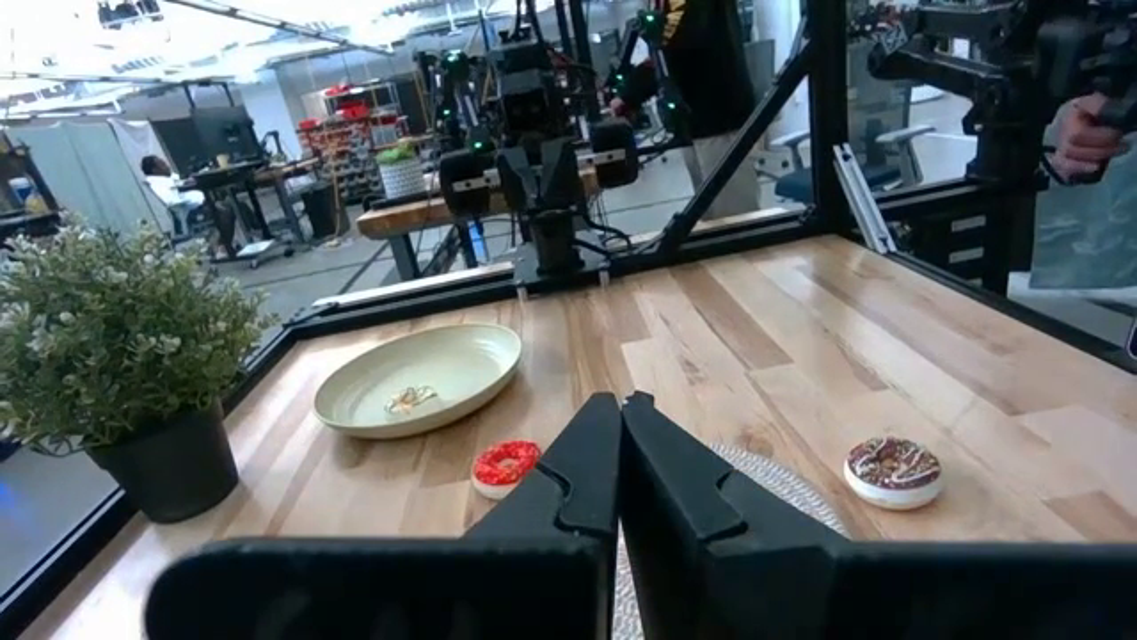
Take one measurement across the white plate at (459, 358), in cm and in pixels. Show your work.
Physical size ≈ 19.5 cm
Opposite edges: (319, 415), (519, 348)
Size in the image = √((519 − 319)² + (415 − 348)²) = 211 px
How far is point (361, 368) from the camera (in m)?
0.610
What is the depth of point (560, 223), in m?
0.744
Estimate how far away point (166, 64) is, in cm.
374.2
